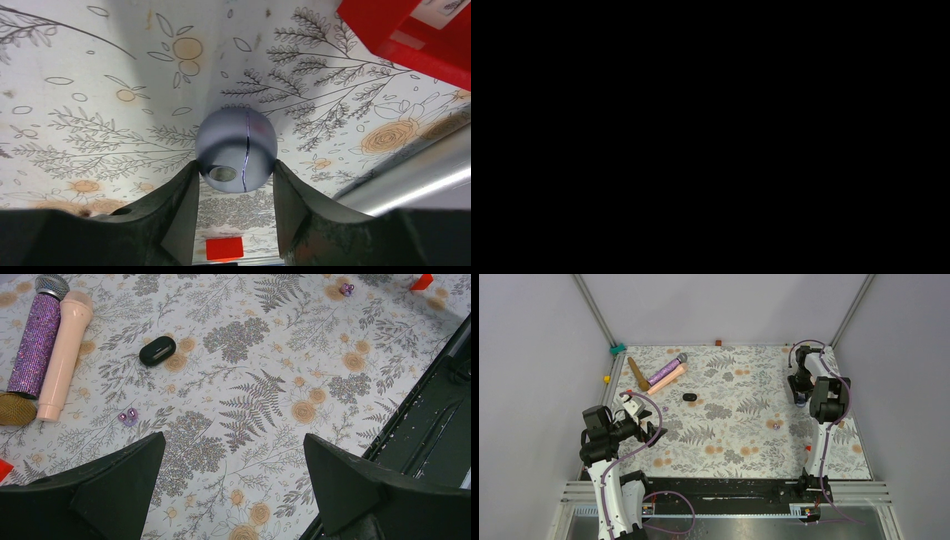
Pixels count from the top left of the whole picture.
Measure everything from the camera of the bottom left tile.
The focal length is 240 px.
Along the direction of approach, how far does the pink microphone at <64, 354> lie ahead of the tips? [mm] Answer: Approximately 231 mm
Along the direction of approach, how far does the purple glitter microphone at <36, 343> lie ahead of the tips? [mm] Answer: Approximately 242 mm
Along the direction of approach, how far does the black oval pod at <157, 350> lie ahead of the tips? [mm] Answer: Approximately 252 mm
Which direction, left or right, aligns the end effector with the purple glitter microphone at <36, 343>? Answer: Left
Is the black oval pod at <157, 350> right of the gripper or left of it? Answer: Left
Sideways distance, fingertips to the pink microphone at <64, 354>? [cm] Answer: Left by 27.7 cm
